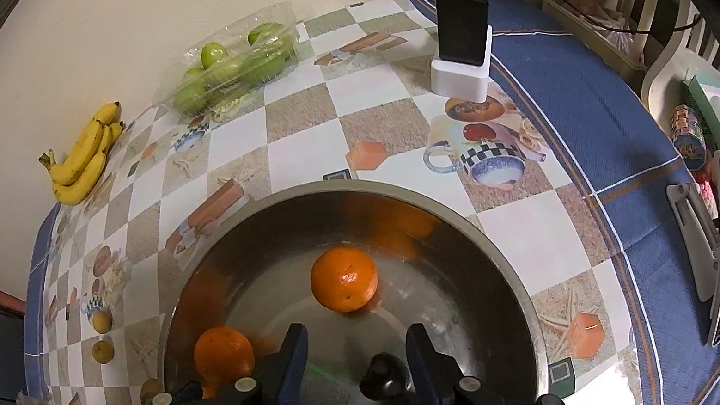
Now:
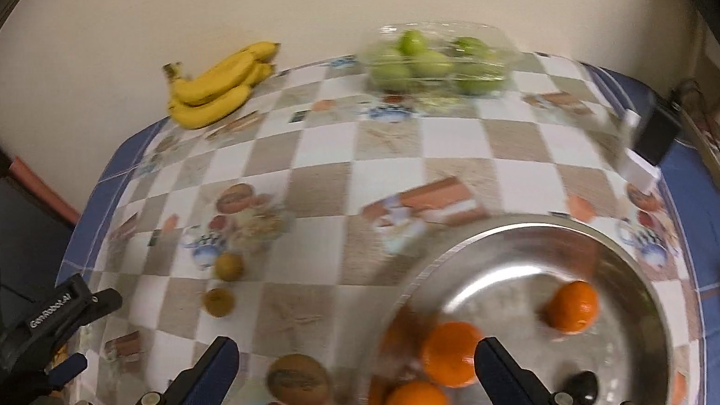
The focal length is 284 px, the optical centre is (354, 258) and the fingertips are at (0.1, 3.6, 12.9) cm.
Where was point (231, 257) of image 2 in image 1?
[100, 314]
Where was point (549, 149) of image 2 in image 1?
[334, 104]
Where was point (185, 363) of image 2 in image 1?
out of view
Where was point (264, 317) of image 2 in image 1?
[129, 355]
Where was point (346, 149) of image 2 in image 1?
[158, 189]
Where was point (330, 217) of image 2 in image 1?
[149, 257]
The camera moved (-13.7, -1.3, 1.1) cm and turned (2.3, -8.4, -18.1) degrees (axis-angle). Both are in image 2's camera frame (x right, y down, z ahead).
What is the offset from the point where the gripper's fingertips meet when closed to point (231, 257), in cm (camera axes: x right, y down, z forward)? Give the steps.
In image 1: (100, 314)
Lens distortion: too large to triangulate
Estimated depth ≈ 23.2 cm
Right of the camera ≈ -10.8 cm
Down from the camera ≈ -0.1 cm
Offset = (right, down, depth) − fingertips = (-10.8, -0.1, 23.2) − (0.1, 3.6, 12.9) = (-10.9, -3.7, 10.3) cm
Would the fingertips close on that exact spot? no
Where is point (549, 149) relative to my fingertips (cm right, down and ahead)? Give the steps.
In image 1: (334, 104)
Lens distortion: too large to triangulate
Estimated depth ≈ 21.9 cm
Right of the camera ≈ 19.5 cm
Down from the camera ≈ -10.9 cm
Offset = (right, down, depth) − fingertips = (19.5, -10.9, 21.9) − (0.1, 3.6, 12.9) = (19.4, -14.5, 9.0) cm
Would the fingertips close on that exact spot? no
